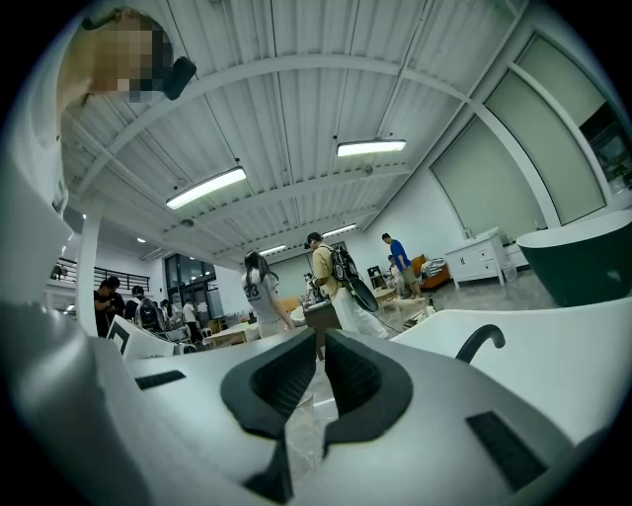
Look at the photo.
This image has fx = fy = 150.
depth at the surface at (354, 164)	2.56 meters
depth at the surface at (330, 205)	3.85 meters
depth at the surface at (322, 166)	2.39 meters
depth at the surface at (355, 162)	2.50 meters
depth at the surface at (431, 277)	2.80 meters
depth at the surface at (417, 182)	3.08 meters
